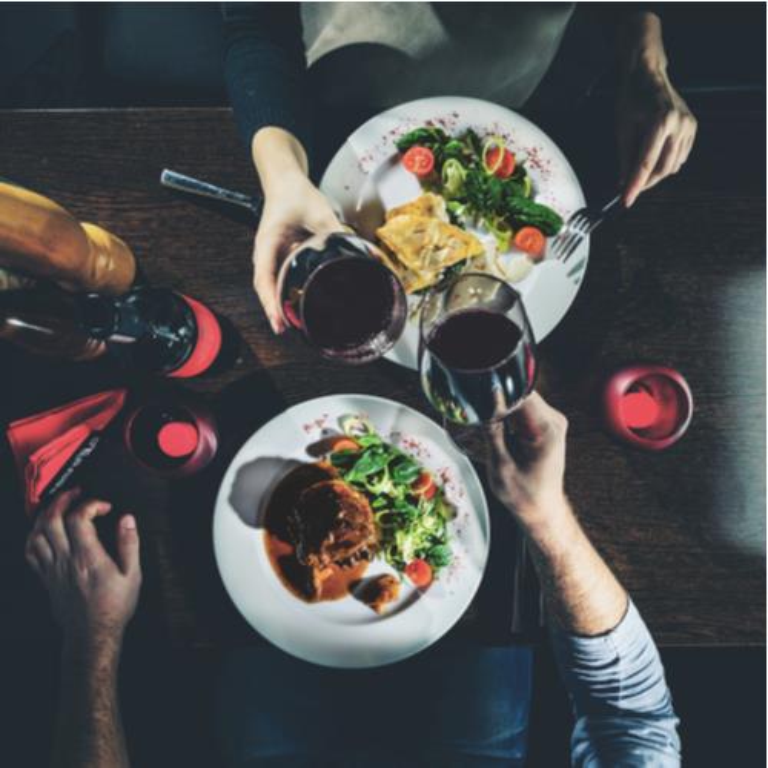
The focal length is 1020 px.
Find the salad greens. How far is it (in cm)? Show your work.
Pixel: (481, 183)
Edge pixels: (410, 131), (552, 235)
Apparent size = √((552 - 410)² + (235 - 131)²) = 176 px
Physical size ≈ 18.2 cm
Distance from the camera = focal length × physical size / apparent size = 1020 × 18.2 / 176 = 105.5 cm
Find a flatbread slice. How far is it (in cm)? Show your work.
Pixel: (427, 243)
Edge pixels: (377, 234), (483, 252)
Apparent size = √((483 - 377)² + (252 - 234)²) = 108 px
Physical size ≈ 10.8 cm
Distance from the camera = focal length × physical size / apparent size = 1020 × 10.8 / 108 = 102.0 cm
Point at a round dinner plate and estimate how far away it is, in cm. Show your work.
Pixel: (393, 186)
Edge pixels: (350, 137), (584, 263)
Apparent size = √((584 - 350)² + (263 - 137)²) = 266 px
Physical size ≈ 27.5 cm
Distance from the camera = focal length × physical size / apparent size = 1020 × 27.5 / 266 = 105.5 cm
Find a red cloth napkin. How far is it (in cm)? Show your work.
Pixel: (59, 441)
Edge pixels: (22, 476), (123, 389)
Apparent size = √((123 - 22)² + (476 - 389)²) = 133 px
Physical size ≈ 13.7 cm
Distance from the camera = focal length × physical size / apparent size = 1020 × 13.7 / 133 = 105.1 cm
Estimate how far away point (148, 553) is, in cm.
106.6
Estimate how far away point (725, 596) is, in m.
1.061
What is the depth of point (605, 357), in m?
1.073
